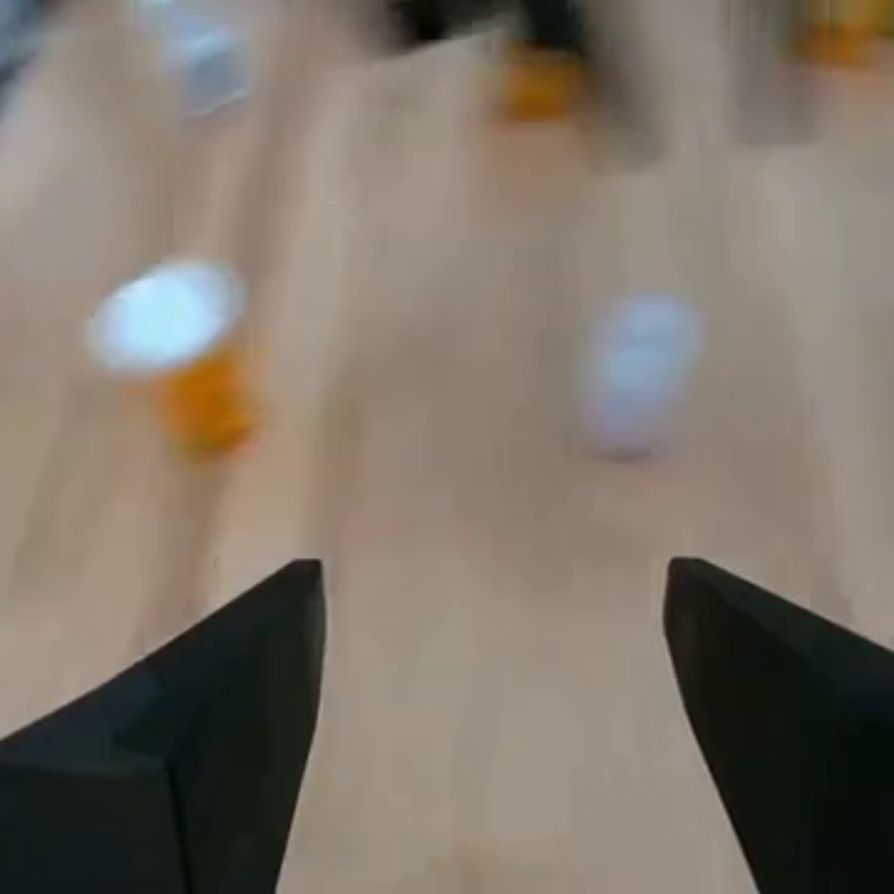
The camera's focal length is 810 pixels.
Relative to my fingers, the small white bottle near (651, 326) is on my right.
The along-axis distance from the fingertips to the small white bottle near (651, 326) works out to 19.4 cm.
